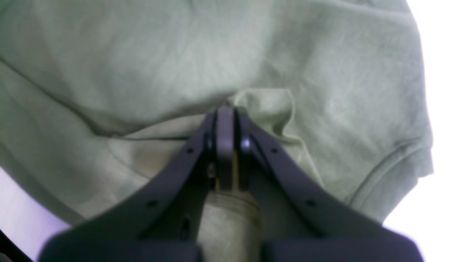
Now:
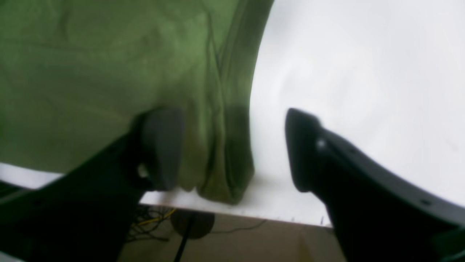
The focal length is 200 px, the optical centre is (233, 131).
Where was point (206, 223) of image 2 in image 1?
out of view
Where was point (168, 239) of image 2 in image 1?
out of view
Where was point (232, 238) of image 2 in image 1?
out of view
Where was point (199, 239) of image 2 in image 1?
out of view
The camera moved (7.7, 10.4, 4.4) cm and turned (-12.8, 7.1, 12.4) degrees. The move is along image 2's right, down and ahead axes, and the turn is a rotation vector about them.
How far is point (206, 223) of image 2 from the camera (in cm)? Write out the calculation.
Match in image 1: out of view, so can't triangulate
Depth by eye ≈ 100.0 cm
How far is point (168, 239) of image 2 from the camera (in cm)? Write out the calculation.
Match in image 1: out of view, so can't triangulate
Depth by eye ≈ 99.9 cm
